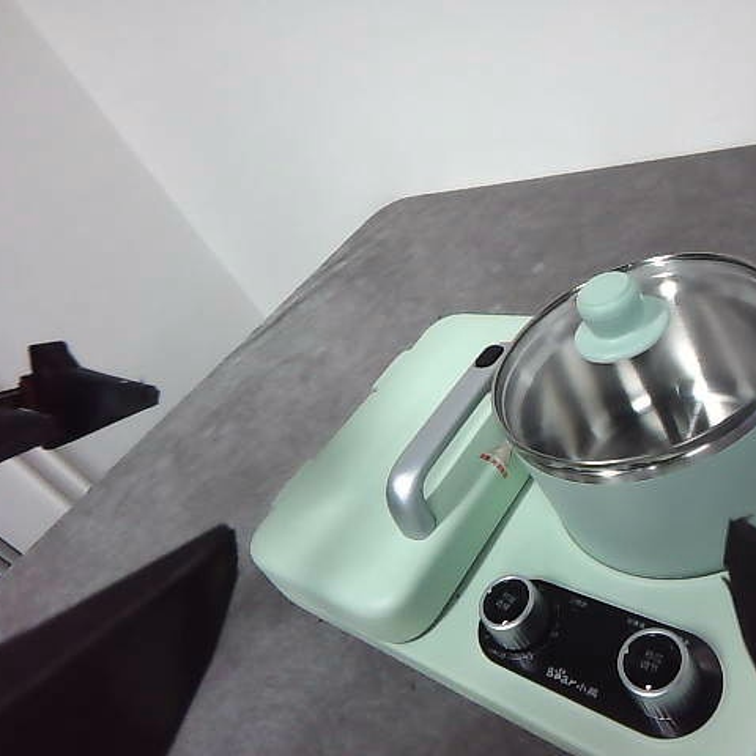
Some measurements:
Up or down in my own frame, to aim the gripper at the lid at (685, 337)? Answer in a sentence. It's down in the gripper's frame.
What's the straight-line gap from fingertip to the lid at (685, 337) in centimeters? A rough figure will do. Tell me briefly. Around 25 cm to the lid at (685, 337).
